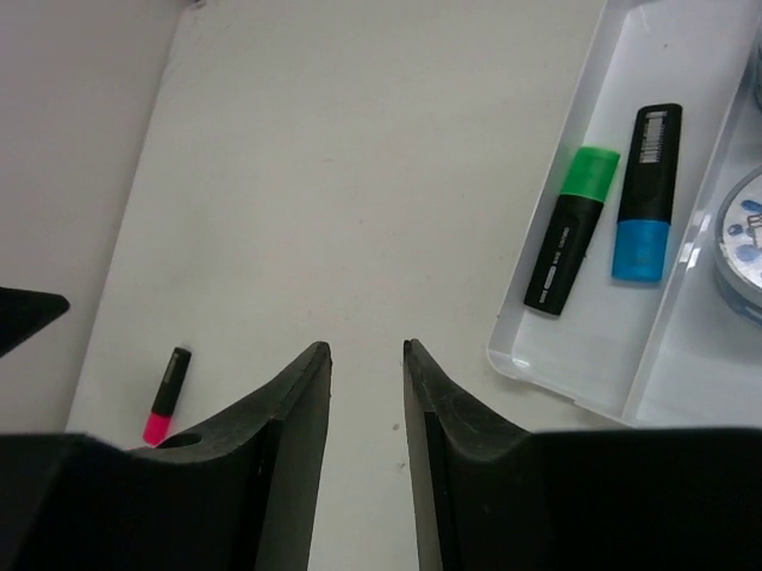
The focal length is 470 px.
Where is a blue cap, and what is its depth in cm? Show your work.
Pixel: (641, 238)
Edges: (637, 281), (644, 220)
Size in the image = √((644 − 637)² + (281 − 220)²) = 61 px
True size ≈ 3.5 cm
Depth = focal length × true size / size in the image = 470 × 3.5 / 61 = 27.0 cm
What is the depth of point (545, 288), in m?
0.29
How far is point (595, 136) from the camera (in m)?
0.30
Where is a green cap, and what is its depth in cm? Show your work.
Pixel: (593, 165)
Edges: (582, 197), (599, 147)
Size in the image = √((599 − 582)² + (197 − 147)²) = 53 px
True size ≈ 3.2 cm
Depth = focal length × true size / size in the image = 470 × 3.2 / 53 = 28.4 cm
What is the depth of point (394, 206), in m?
0.39
